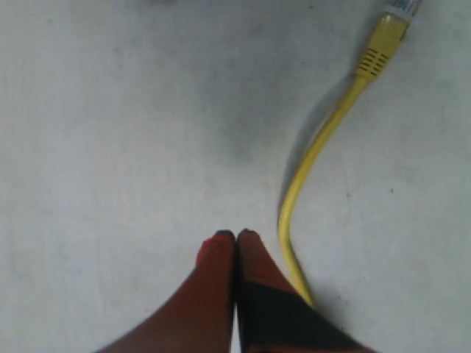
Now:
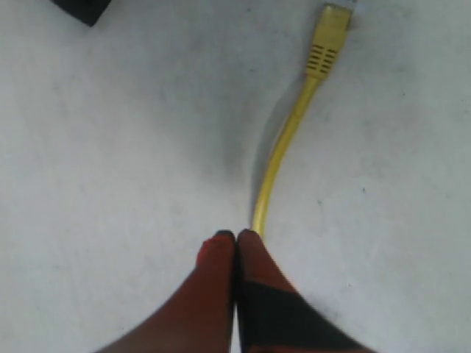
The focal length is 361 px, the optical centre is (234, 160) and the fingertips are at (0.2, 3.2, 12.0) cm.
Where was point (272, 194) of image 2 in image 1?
[304, 185]
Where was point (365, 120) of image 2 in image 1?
[403, 126]
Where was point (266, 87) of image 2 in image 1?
[314, 80]
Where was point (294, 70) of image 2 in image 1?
[344, 69]
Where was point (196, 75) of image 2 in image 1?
[248, 61]
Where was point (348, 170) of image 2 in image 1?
[380, 170]
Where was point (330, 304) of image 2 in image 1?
[342, 294]
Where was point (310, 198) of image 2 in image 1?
[340, 190]
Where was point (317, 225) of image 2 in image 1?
[343, 216]
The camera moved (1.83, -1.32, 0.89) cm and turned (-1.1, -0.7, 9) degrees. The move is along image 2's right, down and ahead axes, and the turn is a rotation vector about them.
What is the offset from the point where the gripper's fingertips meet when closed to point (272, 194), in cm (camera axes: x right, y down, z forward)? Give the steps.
In image 1: (304, 185)
Lens distortion: small
With the camera's turn undone = (304, 185) rotated by (1.1, 0.7, -9) degrees = (311, 167)
Disparity in x = 311 - 272 = 39 px
Pixels from centre = 311 - 234 = 77 px
Depth = (focal length * move right - pixels from centre * move ahead) / disparity = (361 * 1.83 - 77 * 0.89) / 39 = (660.63 - 68.53) / 39 = 592.1 / 39 = 15.2 cm
Right of the camera = (x - centre x) * depth / focal length = (272 - 234) * 15.2 / 361 = 1.6 cm
Down from the camera = (y - centre y) * depth / focal length = (194 - 160) * 15.2 / 361 = 1.4 cm
Offset = (right, down, depth) - fingertips = (1.6, 1.4, 15.2) - (0.2, 3.2, 12.0) = (1.4, -1.8, 3.2) cm
Is that point where the fingertips would close? no
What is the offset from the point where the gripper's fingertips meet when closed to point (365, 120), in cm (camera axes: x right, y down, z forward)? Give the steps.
In image 1: (403, 126)
Lens distortion: small
With the camera's turn undone = (403, 126) rotated by (1.1, 0.7, -9) degrees = (401, 92)
Disparity in x = 401 - 365 = 36 px
Pixels from centre = 401 - 234 = 167 px
Depth = (focal length * move right - pixels from centre * move ahead) / disparity = (361 * 1.83 - 167 * 0.89) / 36 = (660.63 - 148.63) / 36 = 512 / 36 = 14.2 cm
Right of the camera = (x - centre x) * depth / focal length = (365 - 234) * 14.2 / 361 = 5.2 cm
Down from the camera = (y - centre y) * depth / focal length = (120 - 160) * 14.2 / 361 = -1.6 cm
Offset = (right, down, depth) - fingertips = (5.2, -1.6, 14.2) - (0.2, 3.2, 12.0) = (5.0, -4.8, 2.2) cm
Is that point where the fingertips would close? no
